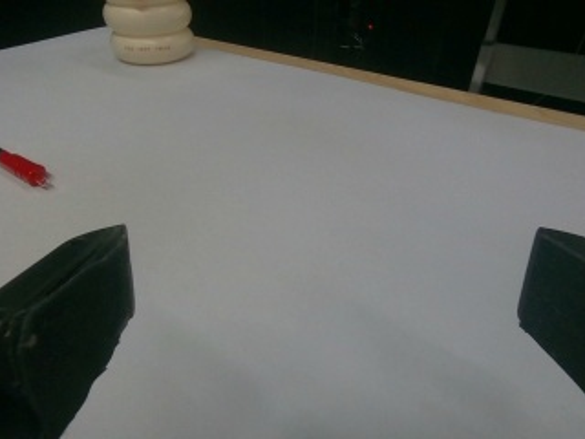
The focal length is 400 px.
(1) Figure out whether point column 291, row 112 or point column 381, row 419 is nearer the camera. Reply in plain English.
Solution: It's point column 381, row 419.
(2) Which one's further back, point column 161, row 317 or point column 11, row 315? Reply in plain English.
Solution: Probably point column 161, row 317.
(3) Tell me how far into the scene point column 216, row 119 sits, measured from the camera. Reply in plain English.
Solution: Point column 216, row 119 sits about 35.6 centimeters away.
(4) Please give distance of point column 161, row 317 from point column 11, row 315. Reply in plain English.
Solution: Close to 13.6 centimeters.
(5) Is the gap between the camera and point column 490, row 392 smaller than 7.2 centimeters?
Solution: no
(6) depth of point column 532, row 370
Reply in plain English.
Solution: 16.6 centimeters.
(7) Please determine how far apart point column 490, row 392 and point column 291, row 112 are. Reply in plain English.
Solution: I get 28.2 centimeters.
